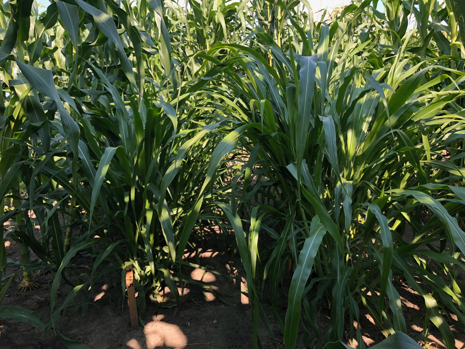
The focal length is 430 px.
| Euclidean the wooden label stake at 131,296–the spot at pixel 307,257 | 0.8 metres. |
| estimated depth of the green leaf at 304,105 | 1.3 metres. |
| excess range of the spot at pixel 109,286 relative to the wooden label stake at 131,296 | 0.3 metres. |
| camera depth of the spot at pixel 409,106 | 1.6 metres. |
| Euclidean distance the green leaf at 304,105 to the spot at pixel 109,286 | 1.3 metres. |
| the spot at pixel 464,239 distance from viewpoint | 1.3 metres. |
